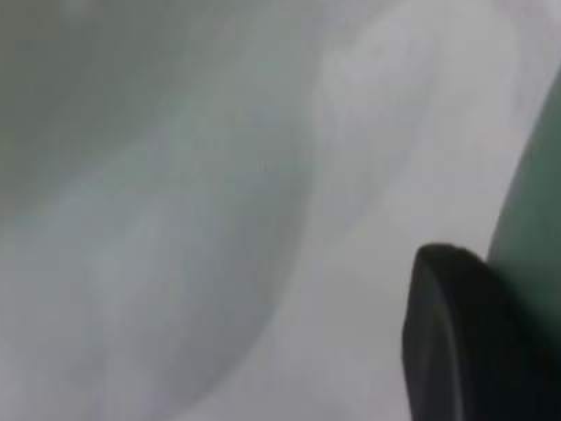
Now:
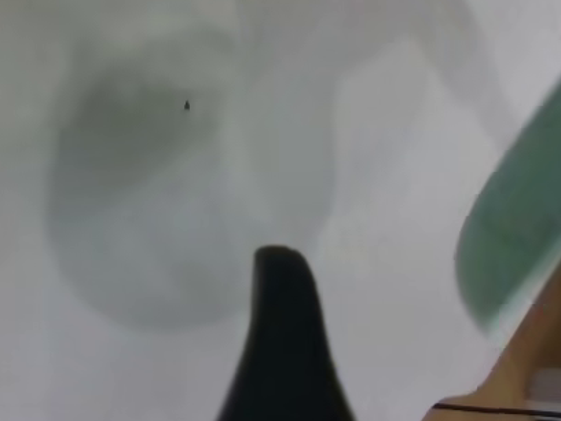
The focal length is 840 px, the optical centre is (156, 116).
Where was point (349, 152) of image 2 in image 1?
[430, 61]
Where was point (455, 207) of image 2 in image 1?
[514, 139]
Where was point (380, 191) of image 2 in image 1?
[450, 114]
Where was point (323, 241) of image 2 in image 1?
[387, 170]
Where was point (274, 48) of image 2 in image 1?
out of view
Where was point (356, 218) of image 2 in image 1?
[423, 144]
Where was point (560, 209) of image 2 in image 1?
out of view
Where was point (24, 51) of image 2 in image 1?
out of view
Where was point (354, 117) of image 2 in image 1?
[440, 18]
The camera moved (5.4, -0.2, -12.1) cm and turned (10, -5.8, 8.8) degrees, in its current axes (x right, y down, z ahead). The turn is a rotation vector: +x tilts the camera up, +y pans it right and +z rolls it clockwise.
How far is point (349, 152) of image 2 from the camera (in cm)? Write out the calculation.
Match in image 1: (430, 61)
Lens distortion: small
Without the rotation = (430, 61) rotated by (-10, 5.8, -8.8) degrees = (526, 159)
Parallax in x = 526 - 349 = 177 px
Pixels from centre = 526 - 156 = 370 px
Depth = (focal length * move right - pixels from centre * move ahead) / parallax = (840 * 5.4 - 370 * (-12.1)) / 177 = (4536 - (-4477)) / 177 = 9013 / 177 = 50.9 cm
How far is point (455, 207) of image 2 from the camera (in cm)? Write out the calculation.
Match in image 1: (514, 139)
Lens distortion: small
Without the rotation = (514, 139) rotated by (-10, 5.8, -8.8) degrees = (636, 226)
Parallax in x = 636 - 455 = 181 px
Pixels from centre = 636 - 156 = 480 px
Depth = (focal length * move right - pixels from centre * move ahead) / parallax = (840 * 5.4 - 480 * (-12.1)) / 181 = (4536 - (-5808)) / 181 = 10344 / 181 = 57.1 cm
